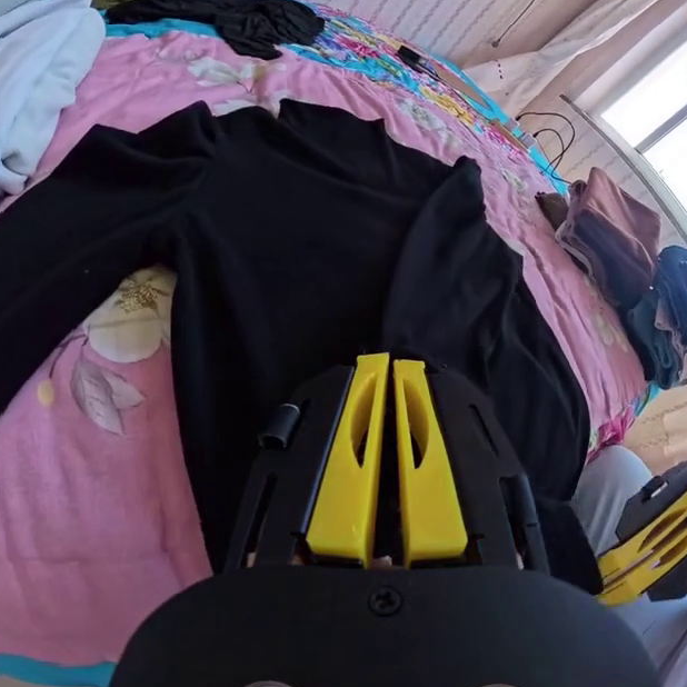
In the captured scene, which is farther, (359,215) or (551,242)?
(551,242)

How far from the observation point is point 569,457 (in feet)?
0.99

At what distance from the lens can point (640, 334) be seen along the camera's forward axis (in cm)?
53.8

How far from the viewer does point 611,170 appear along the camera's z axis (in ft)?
3.82

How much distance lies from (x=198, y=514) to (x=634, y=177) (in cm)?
212.2

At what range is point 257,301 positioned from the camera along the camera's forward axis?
0.728 ft

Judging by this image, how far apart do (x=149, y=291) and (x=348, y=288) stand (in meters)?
0.15

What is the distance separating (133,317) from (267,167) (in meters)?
0.20

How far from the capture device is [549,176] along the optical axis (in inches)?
35.89

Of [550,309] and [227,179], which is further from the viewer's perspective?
[550,309]

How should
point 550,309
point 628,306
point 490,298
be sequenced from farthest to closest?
point 628,306, point 550,309, point 490,298

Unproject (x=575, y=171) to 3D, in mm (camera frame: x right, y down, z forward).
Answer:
(1335, -1062, 1359)

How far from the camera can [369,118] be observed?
463mm

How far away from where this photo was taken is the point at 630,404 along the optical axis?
46.5cm

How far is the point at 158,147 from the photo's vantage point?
236mm

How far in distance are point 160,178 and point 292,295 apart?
0.16 meters

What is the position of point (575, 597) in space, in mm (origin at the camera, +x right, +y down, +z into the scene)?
(41, 49, 35)

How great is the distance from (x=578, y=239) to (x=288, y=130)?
0.68 metres

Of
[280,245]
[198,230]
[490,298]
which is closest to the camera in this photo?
[198,230]

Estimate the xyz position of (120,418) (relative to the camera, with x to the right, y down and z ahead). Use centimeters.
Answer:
(-13.7, 4.3, 16.2)

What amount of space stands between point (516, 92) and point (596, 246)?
171.1 cm

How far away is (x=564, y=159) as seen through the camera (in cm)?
140.6

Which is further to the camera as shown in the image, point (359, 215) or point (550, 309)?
point (550, 309)
